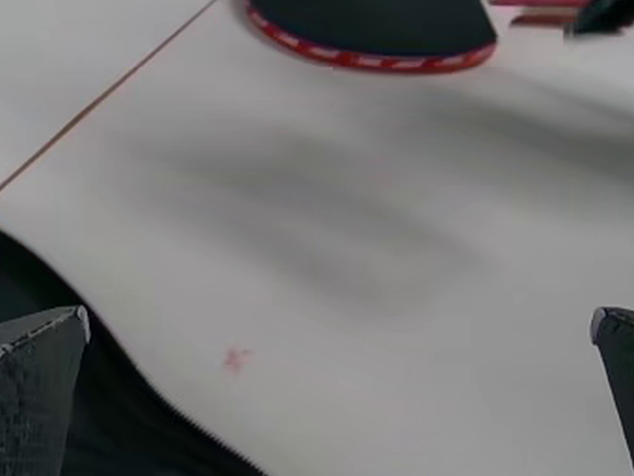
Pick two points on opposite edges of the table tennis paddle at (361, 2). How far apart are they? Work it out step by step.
Real size ≈ 14.2 cm
Opposite edges: (248, 2), (480, 2)
Size in the image = 480 - 248 = 232 px
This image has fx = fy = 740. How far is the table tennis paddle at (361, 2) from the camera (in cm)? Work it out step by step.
Depth = focal length × real size / size in the image = 740 × 14.2 / 232 = 45.3 cm
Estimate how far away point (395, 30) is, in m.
0.416
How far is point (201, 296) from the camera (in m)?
0.286
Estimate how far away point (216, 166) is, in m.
0.336
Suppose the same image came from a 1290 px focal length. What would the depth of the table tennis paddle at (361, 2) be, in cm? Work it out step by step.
Depth = focal length × real size / size in the image = 1290 × 14.2 / 232 = 79.0 cm
